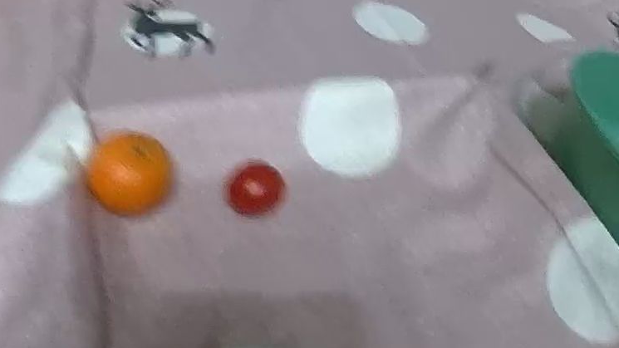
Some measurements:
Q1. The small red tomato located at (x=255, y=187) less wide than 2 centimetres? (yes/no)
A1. no

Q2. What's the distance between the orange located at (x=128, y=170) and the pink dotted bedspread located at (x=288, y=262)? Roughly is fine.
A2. 9 centimetres

